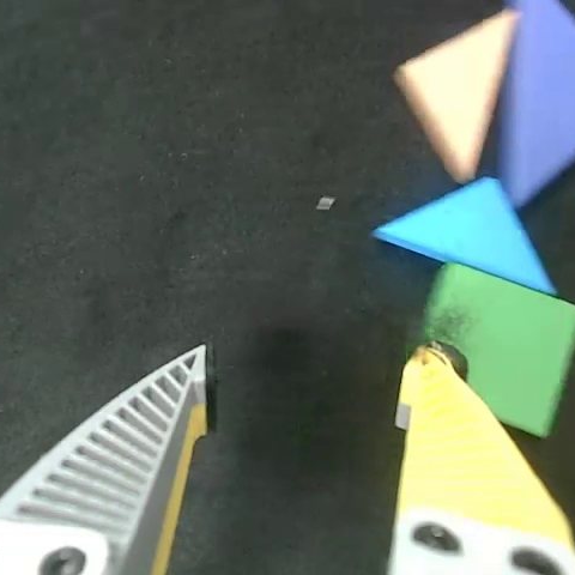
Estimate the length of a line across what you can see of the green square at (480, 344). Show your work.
True span ≈ 3.6 cm
Opposite edges: (426, 326), (567, 373)
Span in the image = sqrt((567 - 426)^2 + (373 - 326)^2) = 149 px
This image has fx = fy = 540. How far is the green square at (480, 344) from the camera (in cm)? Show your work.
Distance from the camera = focal length * true span / span in the image = 540 * 3.6 / 149 = 13.0 cm
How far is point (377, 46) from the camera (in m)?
0.15
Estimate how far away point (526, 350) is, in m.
0.14
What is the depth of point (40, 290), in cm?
14.9
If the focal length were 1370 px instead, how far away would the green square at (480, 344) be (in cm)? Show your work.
Distance from the camera = focal length * true span / span in the image = 1370 * 3.6 / 149 = 33.1 cm
